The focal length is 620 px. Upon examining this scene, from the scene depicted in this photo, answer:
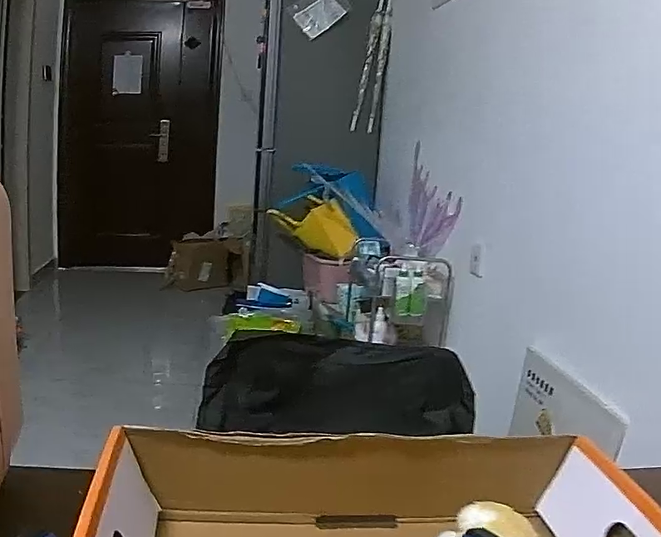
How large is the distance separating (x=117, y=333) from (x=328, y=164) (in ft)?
4.437

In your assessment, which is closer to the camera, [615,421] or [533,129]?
[615,421]

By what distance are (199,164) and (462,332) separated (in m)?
3.129

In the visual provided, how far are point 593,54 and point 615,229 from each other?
0.391 meters

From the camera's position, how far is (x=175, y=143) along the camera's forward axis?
4.435m

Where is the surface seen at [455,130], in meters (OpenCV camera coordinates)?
(0.417, -0.468, 2.022)

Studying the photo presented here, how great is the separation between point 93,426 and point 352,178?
1.375 metres

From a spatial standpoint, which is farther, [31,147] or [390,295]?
[31,147]

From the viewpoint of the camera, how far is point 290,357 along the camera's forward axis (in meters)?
1.140

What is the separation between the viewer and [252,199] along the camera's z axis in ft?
15.242

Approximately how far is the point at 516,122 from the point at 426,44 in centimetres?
85.2

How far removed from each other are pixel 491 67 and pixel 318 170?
1058mm

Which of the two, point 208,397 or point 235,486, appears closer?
point 235,486

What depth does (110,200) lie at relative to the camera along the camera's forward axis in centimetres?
441.8

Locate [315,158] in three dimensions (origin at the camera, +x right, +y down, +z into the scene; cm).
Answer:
(-6.3, -51.5, 287.6)

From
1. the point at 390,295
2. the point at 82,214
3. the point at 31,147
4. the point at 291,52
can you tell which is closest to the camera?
the point at 390,295

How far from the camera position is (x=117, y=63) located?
4.220 metres

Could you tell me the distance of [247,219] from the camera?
4446 millimetres

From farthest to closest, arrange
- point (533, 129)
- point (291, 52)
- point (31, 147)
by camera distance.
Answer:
point (31, 147) > point (291, 52) > point (533, 129)

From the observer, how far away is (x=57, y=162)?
4.274 meters

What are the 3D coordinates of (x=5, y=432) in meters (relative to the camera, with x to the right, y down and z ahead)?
(-0.212, 0.102, 0.357)

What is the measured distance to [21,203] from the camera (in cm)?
347.2

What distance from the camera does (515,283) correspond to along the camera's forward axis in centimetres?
156.8
